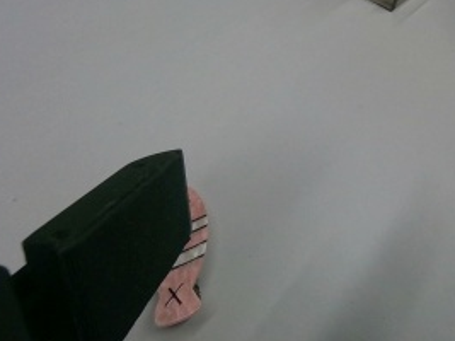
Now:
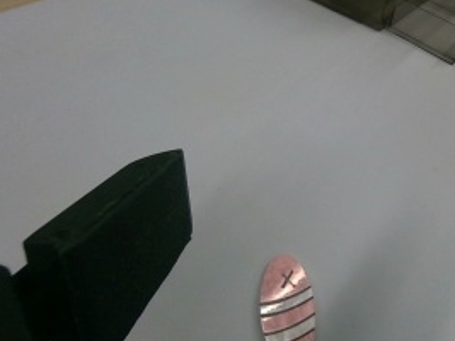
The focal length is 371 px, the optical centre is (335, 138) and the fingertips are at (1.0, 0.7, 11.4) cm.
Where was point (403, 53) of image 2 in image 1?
[341, 1]
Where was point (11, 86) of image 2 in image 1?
out of view
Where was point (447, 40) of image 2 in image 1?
out of view
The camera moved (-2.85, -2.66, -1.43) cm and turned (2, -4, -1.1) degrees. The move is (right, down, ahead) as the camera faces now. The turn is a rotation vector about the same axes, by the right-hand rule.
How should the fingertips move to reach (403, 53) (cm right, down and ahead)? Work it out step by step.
Same point in image 1: (341, 1)
Lens distortion: small
With the camera's turn undone = (341, 1) rotated by (-2, 4, 1.1) degrees = (369, 15)
Parallax in y = 15 − 53 = -38 px
Pixels from centre = 15 − 138 = -123 px
Depth = (focal length × move down − pixels from centre × move ahead) / parallax = (371 × (-2.66) − (-123) × (-1.43)) / (-38) = (-986.86 − 175.89) / (-38) = -1162.75 / (-38) = 30.6 cm
Right of the camera = (x − centre x) × depth / focal length = (403 − 335) × 30.6 / 371 = 5.6 cm
Down from the camera = (y − centre y) × depth / focal length = (53 − 138) × 30.6 / 371 = -7.0 cm
Offset = (right, down, depth) − fingertips = (5.6, -7.0, 30.6) − (1.0, 0.7, 11.4) = (4.6, -7.7, 19.2) cm
Is that point where the fingertips would close? no
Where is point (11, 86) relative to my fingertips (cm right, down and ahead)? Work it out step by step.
Same point in image 1: out of view, so can't triangulate
Depth ≈ 23.4 cm
Right of the camera ≈ -20.7 cm
Down from the camera ≈ -3.3 cm
Offset = (right, down, depth) − fingertips = (-20.7, -3.3, 23.4) − (1.0, 0.7, 11.4) = (-21.7, -4.0, 12.0) cm
Is that point where the fingertips would close? no
